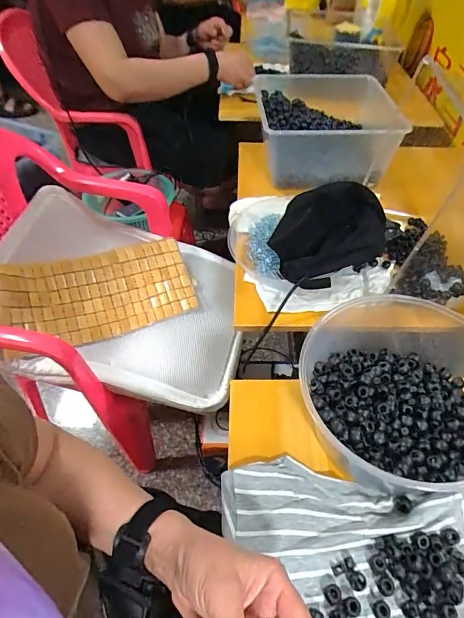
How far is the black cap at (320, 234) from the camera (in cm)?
61.5
